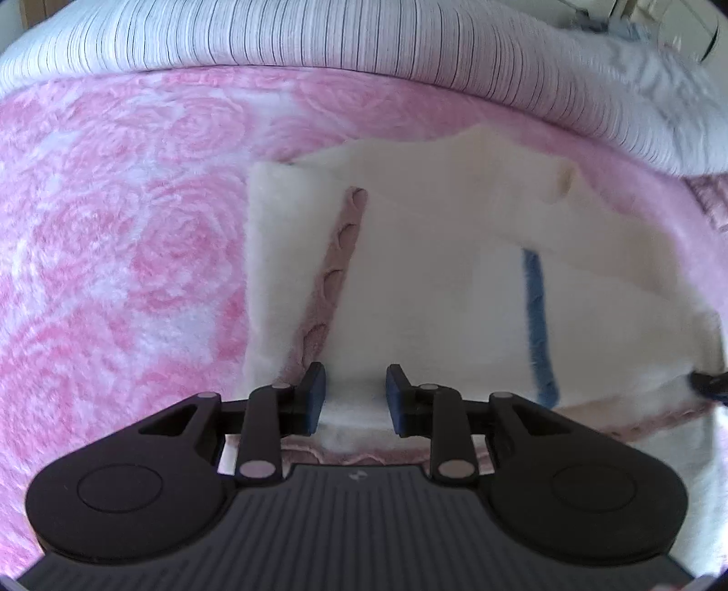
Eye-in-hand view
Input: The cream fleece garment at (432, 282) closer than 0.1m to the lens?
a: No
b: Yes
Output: a
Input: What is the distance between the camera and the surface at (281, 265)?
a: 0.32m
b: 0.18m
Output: b
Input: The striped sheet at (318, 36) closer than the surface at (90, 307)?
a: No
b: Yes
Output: a
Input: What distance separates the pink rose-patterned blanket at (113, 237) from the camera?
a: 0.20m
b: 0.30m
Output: a
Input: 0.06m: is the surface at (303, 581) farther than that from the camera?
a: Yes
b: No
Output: b
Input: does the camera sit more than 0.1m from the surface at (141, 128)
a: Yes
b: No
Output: a
